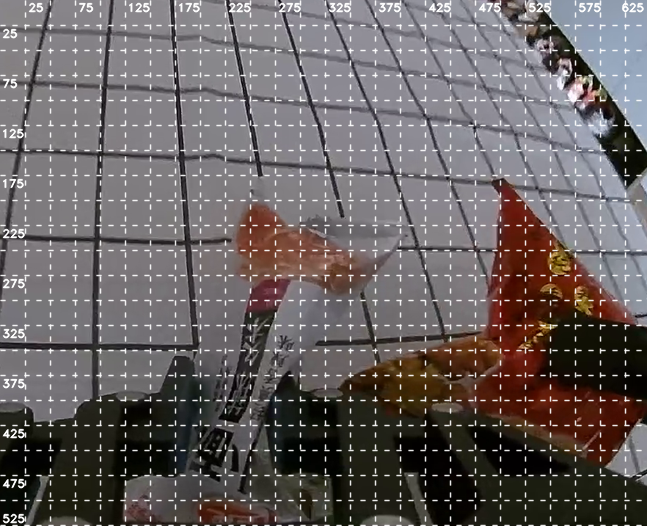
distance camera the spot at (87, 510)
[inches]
It's 2.4 inches away.
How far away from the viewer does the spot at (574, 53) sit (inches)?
Estimated at 82.5 inches.
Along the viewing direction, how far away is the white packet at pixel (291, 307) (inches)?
Somewhere near 5.5 inches.
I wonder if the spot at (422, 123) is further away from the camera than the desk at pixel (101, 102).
yes
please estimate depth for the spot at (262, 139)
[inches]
Estimated at 10.6 inches.
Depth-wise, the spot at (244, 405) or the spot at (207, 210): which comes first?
It's the spot at (244, 405).
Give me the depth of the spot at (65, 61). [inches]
9.9 inches from the camera.
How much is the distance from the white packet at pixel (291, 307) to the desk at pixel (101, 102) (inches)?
Roughly 6.7 inches in a straight line.
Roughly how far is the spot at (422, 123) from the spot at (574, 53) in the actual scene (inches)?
That's roughly 87.3 inches.
